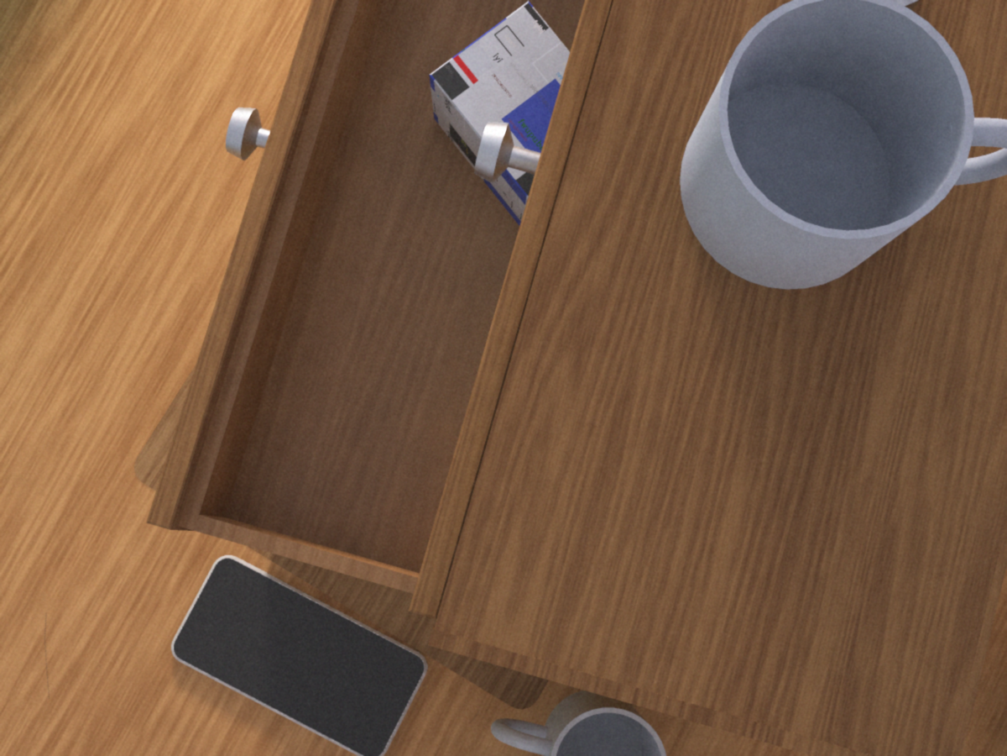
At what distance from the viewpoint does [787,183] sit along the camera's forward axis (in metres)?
0.549

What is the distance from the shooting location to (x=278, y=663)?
2.904ft

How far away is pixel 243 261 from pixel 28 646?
15.33 inches

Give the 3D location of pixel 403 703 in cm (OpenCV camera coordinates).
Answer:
(-6.6, 21.5, 88.3)

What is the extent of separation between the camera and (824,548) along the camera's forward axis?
535 millimetres

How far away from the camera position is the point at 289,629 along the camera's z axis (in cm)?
88.8

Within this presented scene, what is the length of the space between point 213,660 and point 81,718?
0.316 ft

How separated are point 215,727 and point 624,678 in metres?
0.447

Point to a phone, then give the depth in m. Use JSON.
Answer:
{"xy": [300, 657], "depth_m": 0.886}

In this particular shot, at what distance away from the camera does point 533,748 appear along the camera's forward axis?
0.803 m

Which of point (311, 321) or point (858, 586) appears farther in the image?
point (311, 321)

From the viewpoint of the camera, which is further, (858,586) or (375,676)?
(375,676)

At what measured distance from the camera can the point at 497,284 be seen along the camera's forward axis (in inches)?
28.74

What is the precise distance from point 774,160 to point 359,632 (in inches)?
18.65

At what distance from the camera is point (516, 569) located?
53.2cm

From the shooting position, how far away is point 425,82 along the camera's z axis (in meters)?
0.743

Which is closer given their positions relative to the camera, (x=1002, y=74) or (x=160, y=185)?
(x=1002, y=74)

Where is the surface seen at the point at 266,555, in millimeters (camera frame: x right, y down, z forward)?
(-160, 120, 901)
